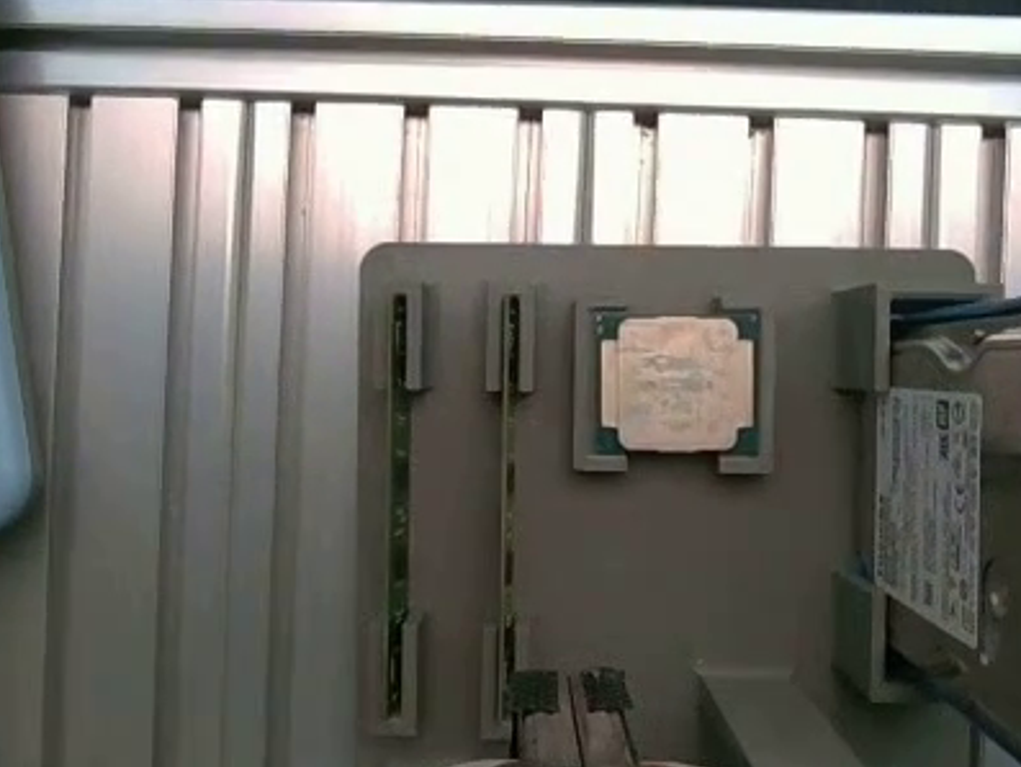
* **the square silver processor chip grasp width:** 5.0 cm
